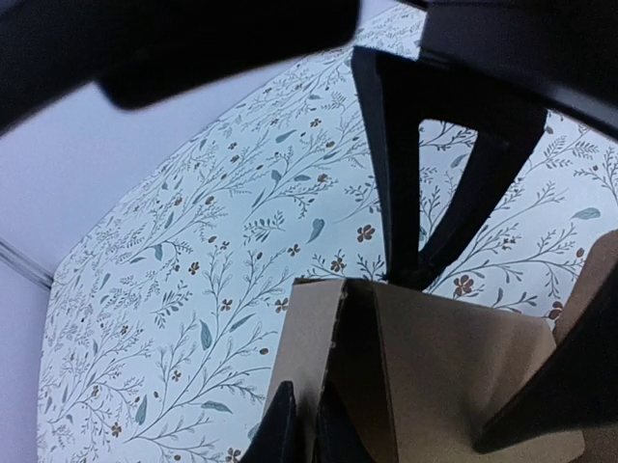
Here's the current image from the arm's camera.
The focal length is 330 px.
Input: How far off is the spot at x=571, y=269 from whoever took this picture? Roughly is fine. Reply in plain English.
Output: Around 174 millimetres.
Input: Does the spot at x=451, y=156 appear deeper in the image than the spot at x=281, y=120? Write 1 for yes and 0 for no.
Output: 0
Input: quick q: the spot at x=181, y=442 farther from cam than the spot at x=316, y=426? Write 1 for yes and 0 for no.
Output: 1
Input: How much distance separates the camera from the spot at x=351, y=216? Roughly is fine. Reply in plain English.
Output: It's about 294 millimetres away.
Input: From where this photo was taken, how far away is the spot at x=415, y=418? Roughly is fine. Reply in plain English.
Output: About 66 millimetres from the camera.
